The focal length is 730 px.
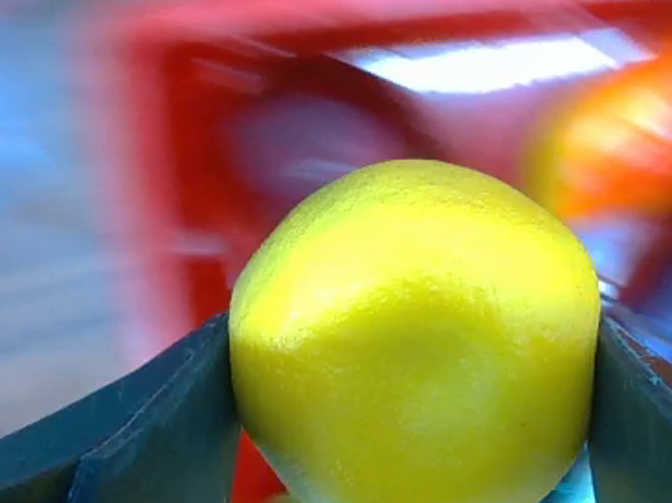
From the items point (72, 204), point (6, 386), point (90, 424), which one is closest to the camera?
point (90, 424)

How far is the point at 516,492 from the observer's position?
0.124 metres

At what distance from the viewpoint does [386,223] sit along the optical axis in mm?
116

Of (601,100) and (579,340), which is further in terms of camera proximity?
(601,100)

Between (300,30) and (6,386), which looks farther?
(6,386)

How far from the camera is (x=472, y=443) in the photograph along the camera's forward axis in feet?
0.385

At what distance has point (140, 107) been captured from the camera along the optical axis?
0.847 ft

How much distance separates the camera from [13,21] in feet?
1.124

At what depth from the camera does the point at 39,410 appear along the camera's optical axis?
382mm

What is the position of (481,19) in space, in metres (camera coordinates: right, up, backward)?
(0.056, 0.089, -0.271)

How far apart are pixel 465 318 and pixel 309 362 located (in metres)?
0.026

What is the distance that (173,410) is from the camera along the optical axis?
9.9 cm

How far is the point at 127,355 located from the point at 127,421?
0.285 metres

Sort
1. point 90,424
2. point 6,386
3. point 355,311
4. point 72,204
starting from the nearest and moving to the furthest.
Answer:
point 90,424 → point 355,311 → point 72,204 → point 6,386

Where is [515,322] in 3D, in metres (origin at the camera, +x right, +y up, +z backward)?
(0.029, -0.011, -0.114)

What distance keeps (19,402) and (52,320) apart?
49 millimetres

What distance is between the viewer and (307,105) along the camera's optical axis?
253 mm

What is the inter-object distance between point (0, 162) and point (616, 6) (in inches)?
11.14

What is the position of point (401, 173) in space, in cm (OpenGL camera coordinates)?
(1.2, 1.4, -12.6)

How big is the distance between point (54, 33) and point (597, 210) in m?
0.252

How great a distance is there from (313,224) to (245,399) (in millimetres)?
32

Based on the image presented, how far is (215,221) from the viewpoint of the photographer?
1.026ft

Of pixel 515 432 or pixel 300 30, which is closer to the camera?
pixel 515 432
